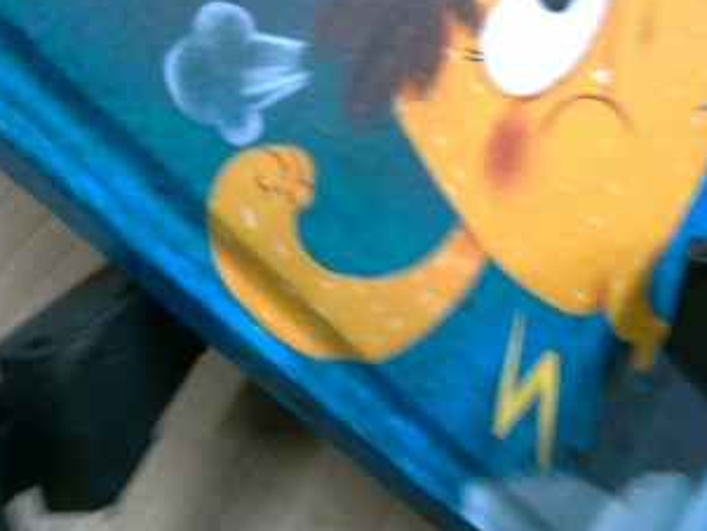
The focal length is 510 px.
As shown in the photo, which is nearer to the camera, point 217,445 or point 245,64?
point 245,64

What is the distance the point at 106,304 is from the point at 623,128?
0.311ft

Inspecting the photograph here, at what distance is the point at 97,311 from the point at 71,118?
0.095ft

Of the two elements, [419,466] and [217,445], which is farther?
[217,445]

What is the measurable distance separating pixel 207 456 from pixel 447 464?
0.05 m

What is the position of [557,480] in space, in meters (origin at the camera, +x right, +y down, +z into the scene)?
(0.037, 0.039, 0.089)

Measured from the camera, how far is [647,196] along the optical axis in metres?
0.10

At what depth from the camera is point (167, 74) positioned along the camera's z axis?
0.258 feet

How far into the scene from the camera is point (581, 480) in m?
0.09

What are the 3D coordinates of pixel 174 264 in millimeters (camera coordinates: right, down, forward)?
(-25, 0, 75)

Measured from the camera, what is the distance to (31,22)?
0.08 metres

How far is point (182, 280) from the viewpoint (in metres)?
0.07

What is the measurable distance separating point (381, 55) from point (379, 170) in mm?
20

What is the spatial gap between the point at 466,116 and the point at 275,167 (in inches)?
1.35

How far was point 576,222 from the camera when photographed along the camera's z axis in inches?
3.63

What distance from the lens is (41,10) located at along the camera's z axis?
76 mm

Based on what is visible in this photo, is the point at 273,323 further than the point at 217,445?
No

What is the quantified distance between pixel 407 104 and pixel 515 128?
2.1 cm

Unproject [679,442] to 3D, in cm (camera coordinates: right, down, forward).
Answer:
(6.4, 3.5, 9.3)

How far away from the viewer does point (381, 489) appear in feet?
0.37

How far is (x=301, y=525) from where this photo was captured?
0.351 feet
